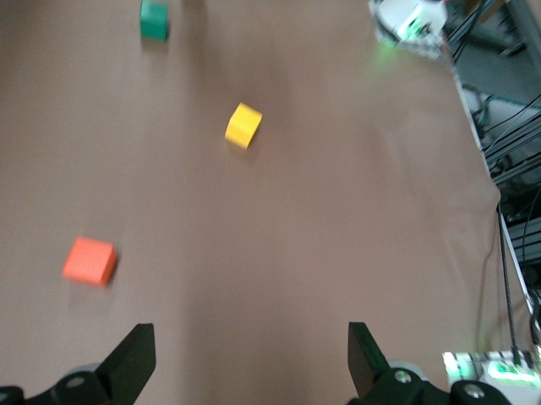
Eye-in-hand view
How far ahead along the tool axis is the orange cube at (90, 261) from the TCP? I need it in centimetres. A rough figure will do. Along where the gripper points, the separation between its tips and the orange cube at (90, 261) is 28 centimetres.
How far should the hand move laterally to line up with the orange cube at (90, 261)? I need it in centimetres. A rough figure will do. Measured left/right from the fingertips, the orange cube at (90, 261) sits 24 centimetres to the left.
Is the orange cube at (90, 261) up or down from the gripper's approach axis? To aim directly at the orange cube at (90, 261), the end effector must shift, in its own frame, down.
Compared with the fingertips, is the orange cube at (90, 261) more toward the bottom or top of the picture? The orange cube at (90, 261) is nearer the top of the picture than the fingertips.
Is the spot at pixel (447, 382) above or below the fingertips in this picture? The spot at pixel (447, 382) appears below the fingertips in the picture.
